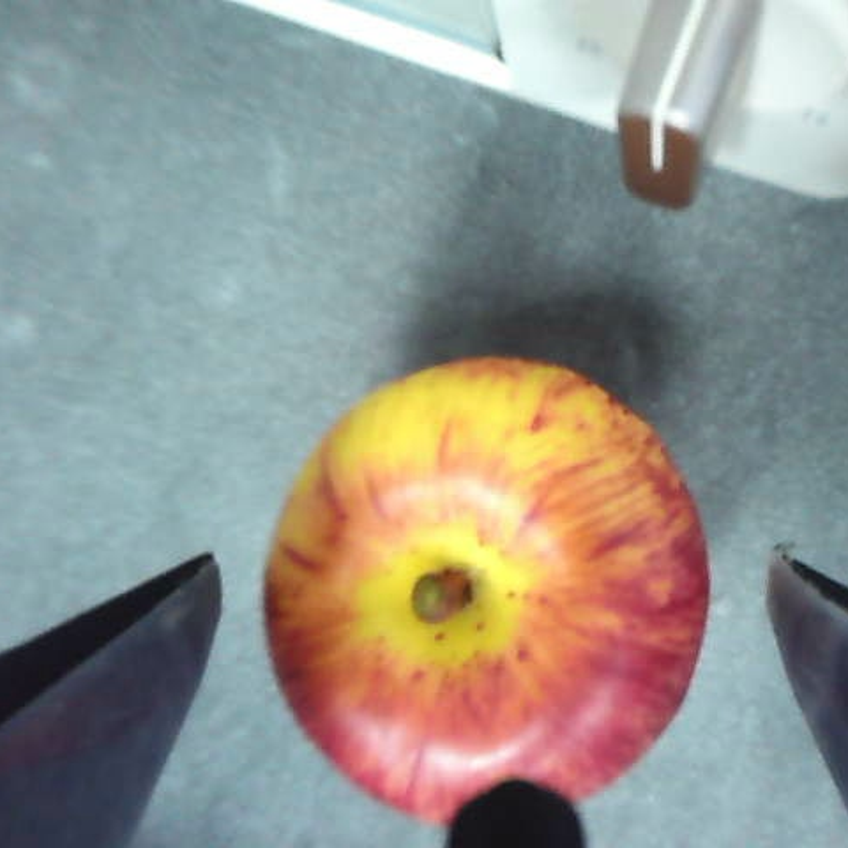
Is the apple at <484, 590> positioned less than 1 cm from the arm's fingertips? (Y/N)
N.
